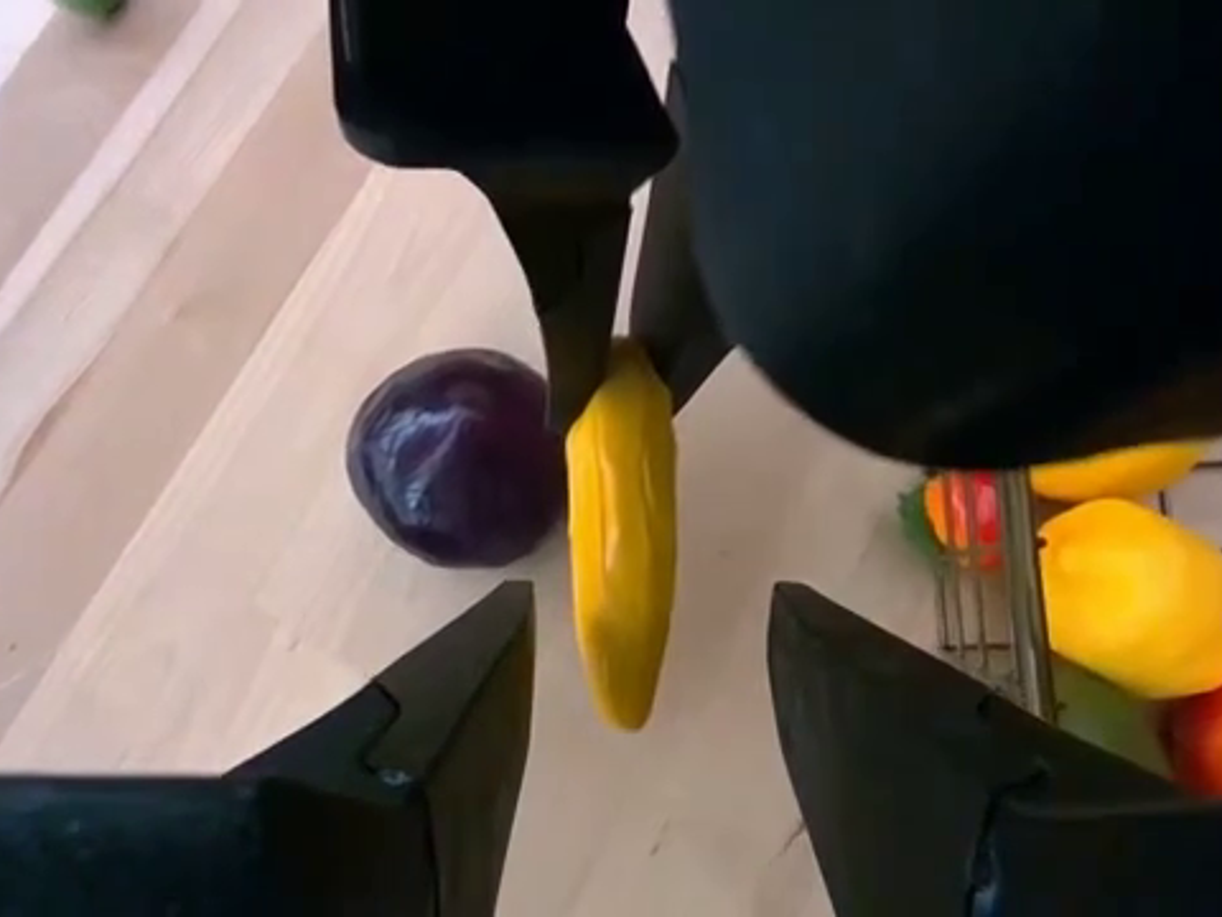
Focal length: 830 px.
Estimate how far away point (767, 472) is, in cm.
26.8
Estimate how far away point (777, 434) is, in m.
0.269
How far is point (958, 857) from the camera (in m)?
0.061
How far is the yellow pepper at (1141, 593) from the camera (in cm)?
21.6
